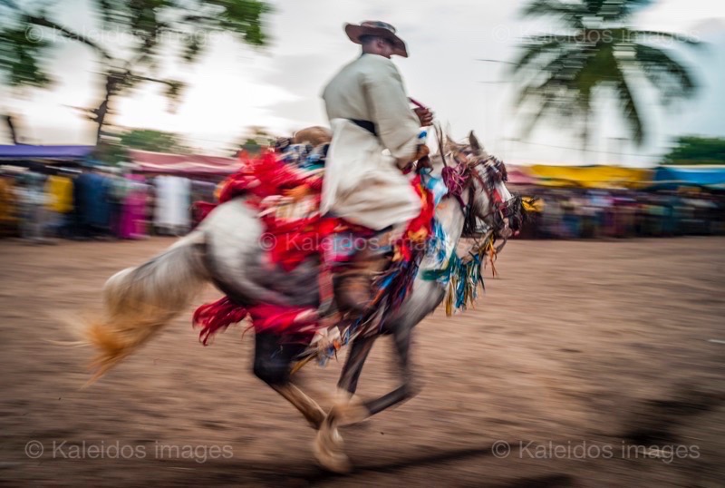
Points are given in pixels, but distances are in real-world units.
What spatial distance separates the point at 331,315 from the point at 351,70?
1414mm

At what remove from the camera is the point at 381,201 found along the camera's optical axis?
11.5ft

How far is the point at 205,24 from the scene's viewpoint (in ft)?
67.8

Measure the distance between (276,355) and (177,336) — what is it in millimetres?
3427

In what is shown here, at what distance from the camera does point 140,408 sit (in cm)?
443

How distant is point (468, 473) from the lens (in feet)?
11.6

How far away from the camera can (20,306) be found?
737cm

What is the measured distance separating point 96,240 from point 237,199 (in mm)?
11972

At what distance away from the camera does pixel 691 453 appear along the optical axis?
3771 millimetres

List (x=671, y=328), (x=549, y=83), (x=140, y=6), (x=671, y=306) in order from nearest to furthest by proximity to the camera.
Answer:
(x=671, y=328) → (x=671, y=306) → (x=140, y=6) → (x=549, y=83)

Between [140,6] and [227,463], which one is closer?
[227,463]

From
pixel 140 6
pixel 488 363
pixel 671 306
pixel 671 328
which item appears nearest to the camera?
pixel 488 363

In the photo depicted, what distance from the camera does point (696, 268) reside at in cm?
1195

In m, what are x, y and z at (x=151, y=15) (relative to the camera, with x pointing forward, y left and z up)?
(19.45, 6.43, 6.96)

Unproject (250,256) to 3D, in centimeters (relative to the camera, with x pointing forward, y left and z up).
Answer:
(325, 57, -6)

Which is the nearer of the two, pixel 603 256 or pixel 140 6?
pixel 603 256

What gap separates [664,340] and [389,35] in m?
4.61

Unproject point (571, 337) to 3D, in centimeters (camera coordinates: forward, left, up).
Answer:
(668, -219, -98)

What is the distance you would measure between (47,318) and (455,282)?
16.1ft

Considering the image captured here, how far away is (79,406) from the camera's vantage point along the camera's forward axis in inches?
173

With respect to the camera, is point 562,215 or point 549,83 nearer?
point 562,215

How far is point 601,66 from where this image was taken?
981 inches

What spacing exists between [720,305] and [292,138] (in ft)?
23.1
